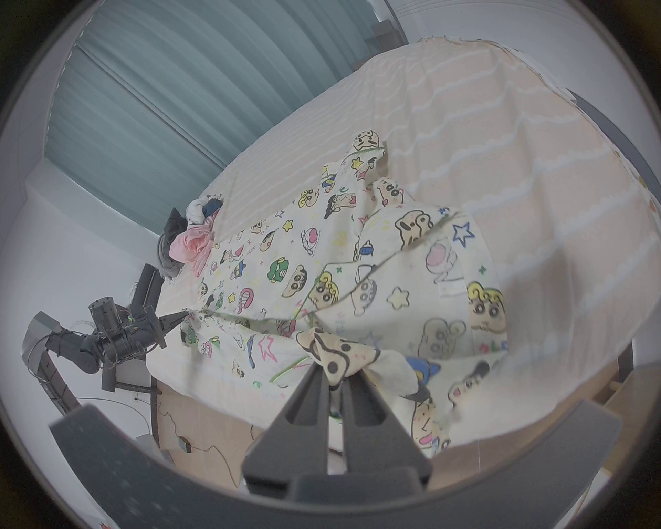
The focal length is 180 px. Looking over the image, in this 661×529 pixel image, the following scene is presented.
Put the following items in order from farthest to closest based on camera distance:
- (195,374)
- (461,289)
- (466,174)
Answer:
(195,374) → (466,174) → (461,289)

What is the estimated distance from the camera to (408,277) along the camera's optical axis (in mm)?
176

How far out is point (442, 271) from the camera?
0.542ft

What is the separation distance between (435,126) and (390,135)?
9.1 centimetres

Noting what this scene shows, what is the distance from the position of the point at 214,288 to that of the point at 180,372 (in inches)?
11.69

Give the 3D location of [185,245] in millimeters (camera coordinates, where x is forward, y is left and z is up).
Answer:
(527, 521, 67)

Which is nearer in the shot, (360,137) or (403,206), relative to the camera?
(403,206)

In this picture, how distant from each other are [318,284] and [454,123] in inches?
12.43

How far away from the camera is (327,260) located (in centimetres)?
23.8

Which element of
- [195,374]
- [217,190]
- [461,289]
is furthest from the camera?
[217,190]

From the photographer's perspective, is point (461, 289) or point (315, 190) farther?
point (315, 190)

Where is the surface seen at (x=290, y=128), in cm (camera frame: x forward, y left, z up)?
(71.7, 18.9, 64.9)

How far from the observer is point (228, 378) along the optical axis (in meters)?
0.262

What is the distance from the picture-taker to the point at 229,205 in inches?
25.49

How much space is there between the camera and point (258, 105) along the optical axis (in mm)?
1033

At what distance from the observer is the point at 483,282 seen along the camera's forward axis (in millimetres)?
131

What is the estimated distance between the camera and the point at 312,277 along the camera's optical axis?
24.3 cm

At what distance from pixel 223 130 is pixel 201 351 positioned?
5.456 feet

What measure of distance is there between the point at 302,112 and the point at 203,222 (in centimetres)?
76.8

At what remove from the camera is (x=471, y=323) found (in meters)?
0.127

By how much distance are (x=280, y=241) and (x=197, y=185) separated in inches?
74.71

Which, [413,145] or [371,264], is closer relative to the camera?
[371,264]

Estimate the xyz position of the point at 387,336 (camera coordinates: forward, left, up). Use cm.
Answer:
(15.8, -5.5, -6.9)
